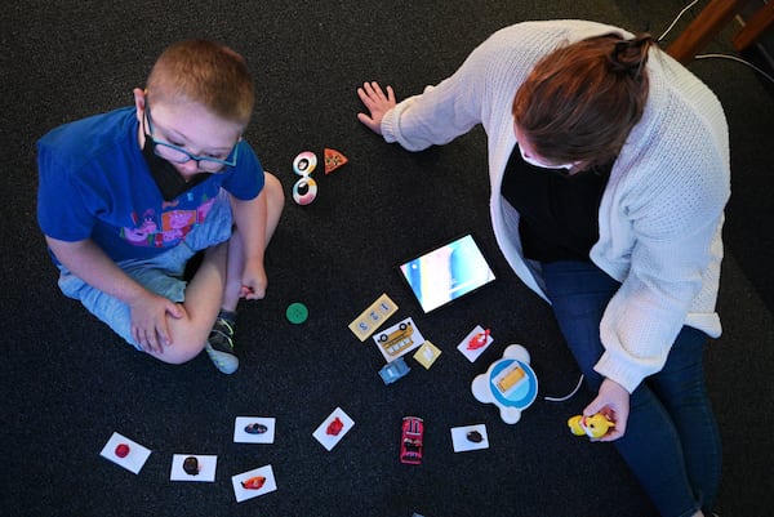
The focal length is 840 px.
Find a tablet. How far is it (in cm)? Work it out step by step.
Position in the image: (446, 272)
Edge pixels: (409, 286), (484, 258)
Size in the image = √((484 − 409)² + (286 − 258)²) = 80 px
Real size ≈ 25.1 cm
Depth = focal length × real size ÷ size in the image = 840 × 25.1 ÷ 80 = 263.6 cm
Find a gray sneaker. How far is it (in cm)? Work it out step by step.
Position in the image: (222, 344)
Edge pixels: (221, 312), (225, 373)
Size in the image = √((225 − 221)² + (373 − 312)²) = 61 px
Real size ≈ 17.2 cm
Depth = focal length × real size ÷ size in the image = 840 × 17.2 ÷ 61 = 236.9 cm
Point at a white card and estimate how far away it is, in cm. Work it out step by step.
Position in the image: (130, 454)
Edge pixels: (105, 445), (145, 462)
Size in the image = √((145 − 105)² + (462 − 445)²) = 43 px
Real size ≈ 12.0 cm
Depth = focal length × real size ÷ size in the image = 840 × 12.0 ÷ 43 = 234.4 cm
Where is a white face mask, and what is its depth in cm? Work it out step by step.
Position in the image: (542, 164)
Edge pixels: (521, 156), (569, 169)
Size in the image = √((569 − 521)² + (169 − 156)²) = 50 px
Real size ≈ 11.0 cm
Depth = focal length × real size ÷ size in the image = 840 × 11.0 ÷ 50 = 184.8 cm
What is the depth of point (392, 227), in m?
2.647
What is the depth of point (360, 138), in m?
2.723
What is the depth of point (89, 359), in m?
2.375
